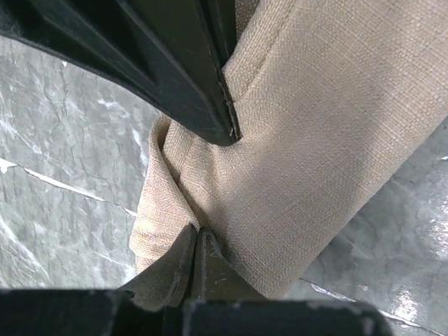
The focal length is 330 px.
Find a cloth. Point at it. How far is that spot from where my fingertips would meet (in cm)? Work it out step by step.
Where the fingertips would meet: pixel (199, 235), depth ~ 14.9 cm
Cloth: pixel (343, 76), depth ~ 10.8 cm
Forward = object depth - fingertip depth = 10.8 - 14.9 = -4.1 cm
Right of the fingertips ~ 4.9 cm
Down from the fingertips ~ -5.7 cm
Straight-line distance = sqrt(forward**2 + right**2 + down**2) = sqrt((-4.1)**2 + 4.9**2 + (-5.7)**2) = 8.6 cm
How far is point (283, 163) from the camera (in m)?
0.122
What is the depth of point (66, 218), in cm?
20.3
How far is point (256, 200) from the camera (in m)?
0.129
